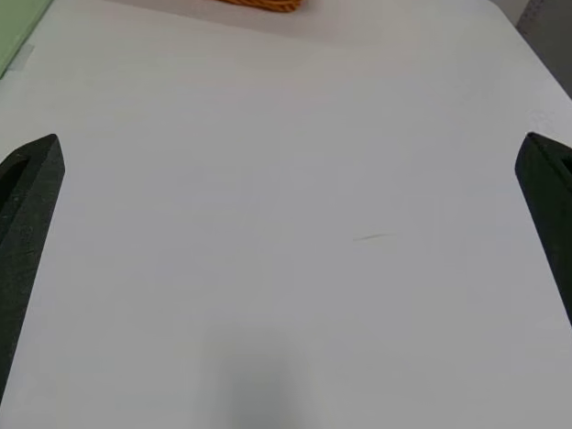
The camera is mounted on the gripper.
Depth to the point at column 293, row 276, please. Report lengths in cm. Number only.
26.4
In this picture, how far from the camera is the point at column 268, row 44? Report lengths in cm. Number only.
42.5
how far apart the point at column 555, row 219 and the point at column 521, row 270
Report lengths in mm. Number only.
215
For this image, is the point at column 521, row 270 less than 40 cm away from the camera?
Yes
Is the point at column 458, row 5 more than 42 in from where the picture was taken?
No
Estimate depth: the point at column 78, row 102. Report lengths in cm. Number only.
31.6
